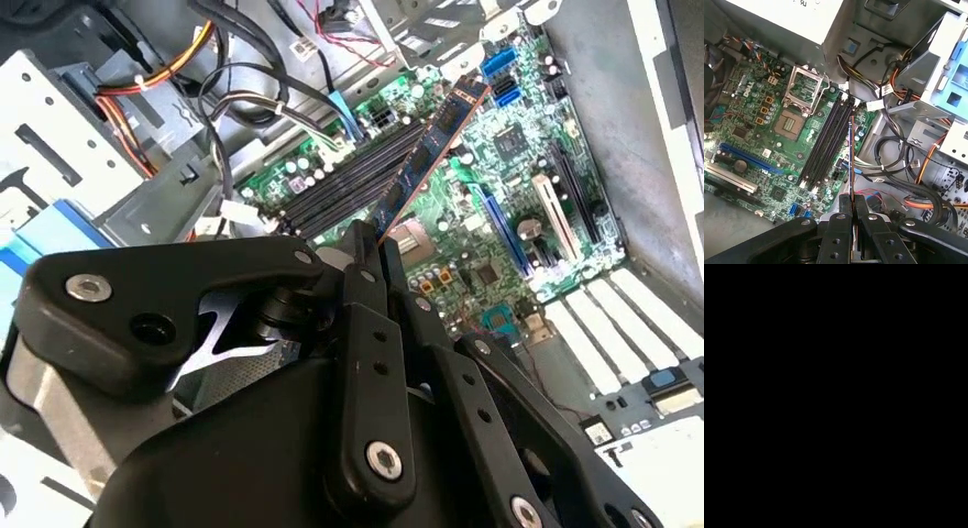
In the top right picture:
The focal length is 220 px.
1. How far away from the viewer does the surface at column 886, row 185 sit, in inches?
About 14.4 inches from the camera.
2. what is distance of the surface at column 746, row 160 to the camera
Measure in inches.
Its depth is about 13.7 inches.
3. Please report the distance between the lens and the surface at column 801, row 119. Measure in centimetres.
It's roughly 34.8 centimetres from the lens.
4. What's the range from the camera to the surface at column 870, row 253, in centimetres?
Estimated at 9.4 centimetres.
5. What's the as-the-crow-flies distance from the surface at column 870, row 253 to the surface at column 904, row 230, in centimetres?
Roughly 2.1 centimetres in a straight line.
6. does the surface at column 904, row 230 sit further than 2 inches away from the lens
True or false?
true
